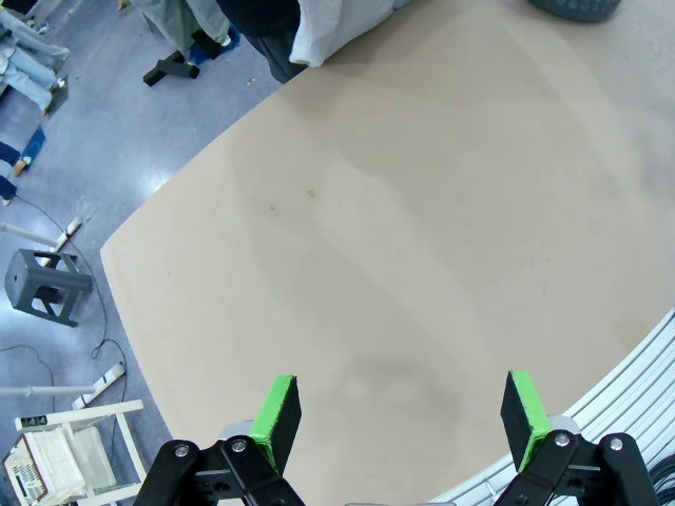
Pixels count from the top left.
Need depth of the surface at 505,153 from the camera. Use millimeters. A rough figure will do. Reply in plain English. Approximately 430 mm.
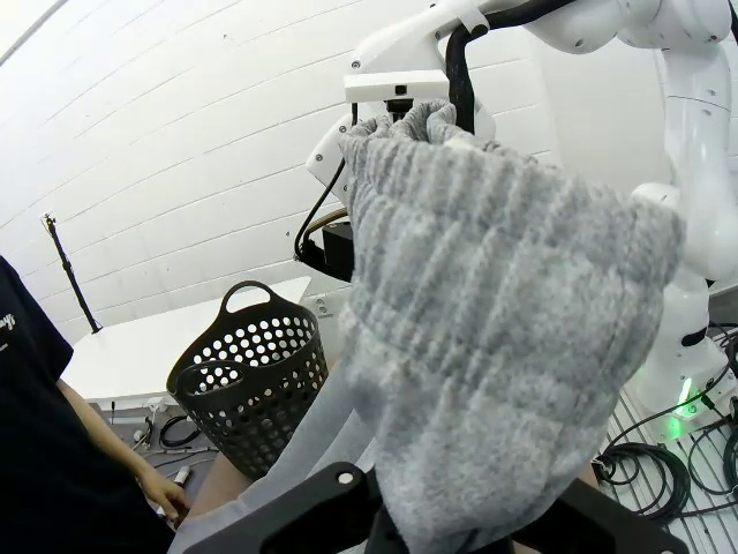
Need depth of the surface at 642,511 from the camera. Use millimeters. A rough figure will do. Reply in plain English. Approximately 457 mm.
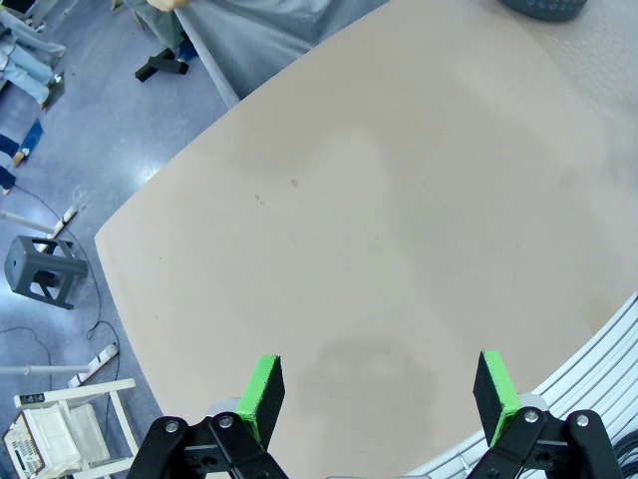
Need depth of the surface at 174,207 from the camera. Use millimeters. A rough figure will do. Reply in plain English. Approximately 549 mm.
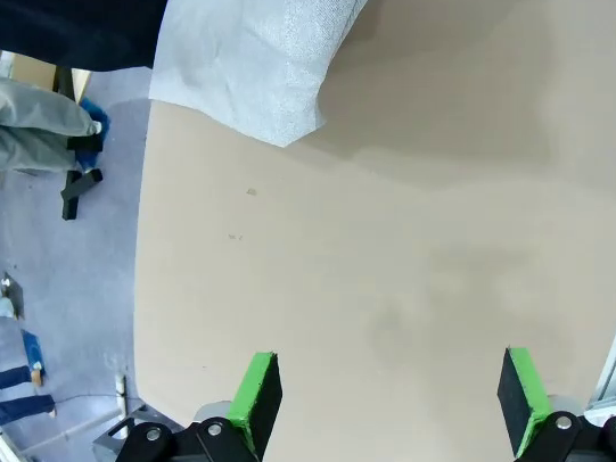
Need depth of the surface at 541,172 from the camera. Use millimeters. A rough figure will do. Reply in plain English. Approximately 319 mm.
